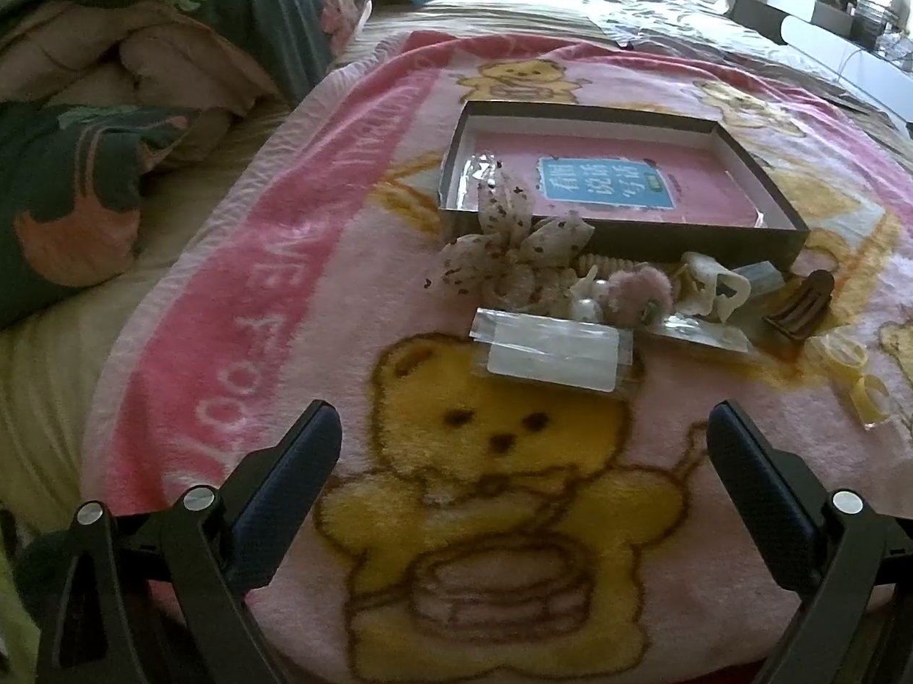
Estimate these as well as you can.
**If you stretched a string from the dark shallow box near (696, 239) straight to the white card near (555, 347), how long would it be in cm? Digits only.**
15.1

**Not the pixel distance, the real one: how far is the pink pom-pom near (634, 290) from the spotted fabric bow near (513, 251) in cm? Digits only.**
8.0

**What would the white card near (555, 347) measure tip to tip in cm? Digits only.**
7.0

